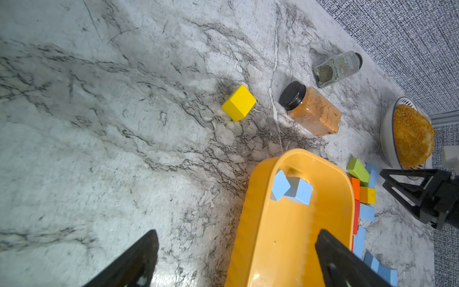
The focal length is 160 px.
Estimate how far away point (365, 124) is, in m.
0.39
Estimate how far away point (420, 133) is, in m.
0.36
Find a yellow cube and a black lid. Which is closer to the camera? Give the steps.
Yellow cube: at (238, 105), depth ~ 20.1 cm
Black lid: at (294, 93), depth ~ 24.0 cm
Depths: 20.1 < 24.0
Closer: yellow cube
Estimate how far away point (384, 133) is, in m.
0.39
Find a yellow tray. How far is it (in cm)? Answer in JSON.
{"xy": [275, 258], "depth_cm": 23.8}
